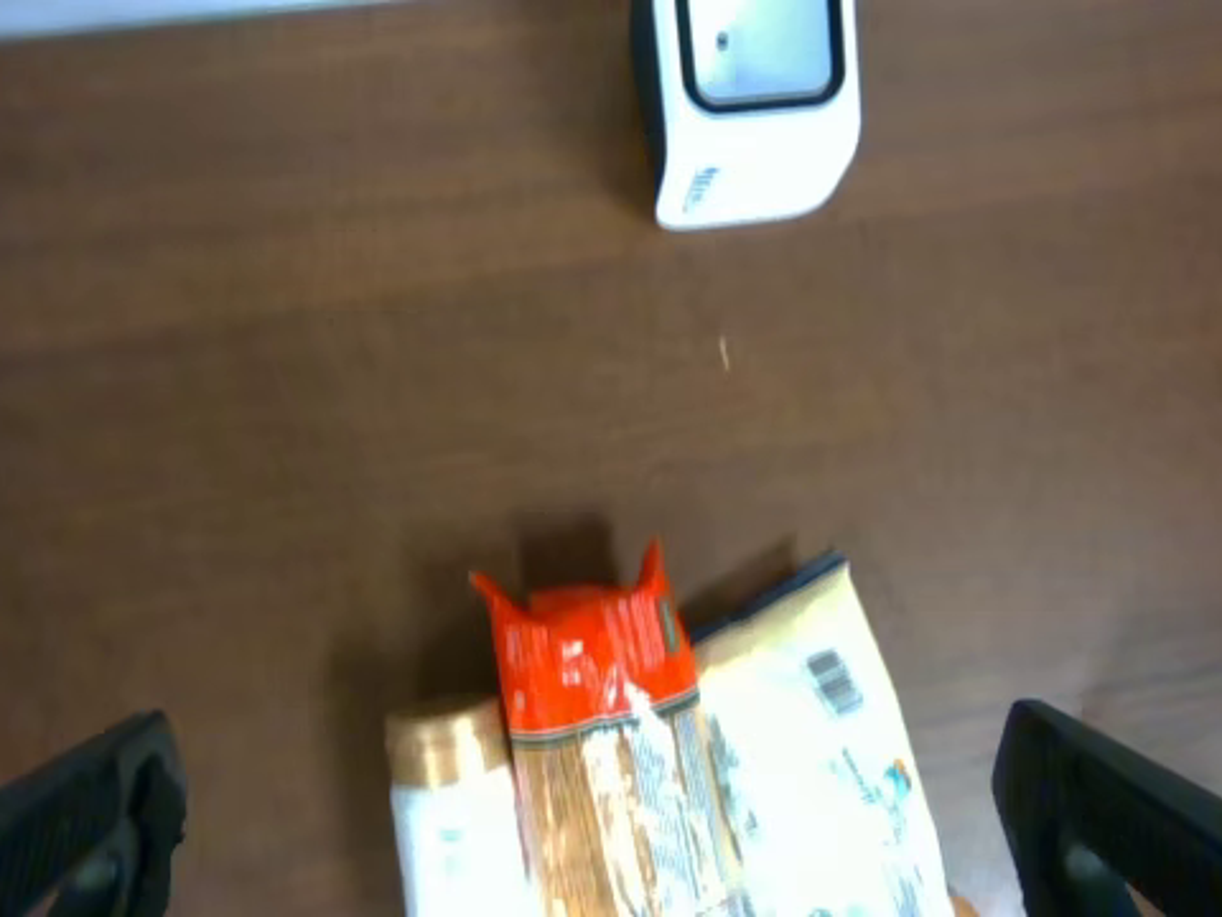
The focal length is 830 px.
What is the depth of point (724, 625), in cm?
37.5
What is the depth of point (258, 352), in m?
0.375
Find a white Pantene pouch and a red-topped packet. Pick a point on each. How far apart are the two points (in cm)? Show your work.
White Pantene pouch: at (800, 701), depth ≈ 34.4 cm
Red-topped packet: at (630, 852), depth ≈ 32.4 cm
Offset in the image plane ≈ 9.0 cm
Depth offset = 34.4 - 32.4 = 2.0 cm
Straight-line distance = sqrt(offset in the image plane^2 + depth offset^2) = sqrt(9.0^2 + 2.0^2) = 9.2 cm
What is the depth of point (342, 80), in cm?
40.0
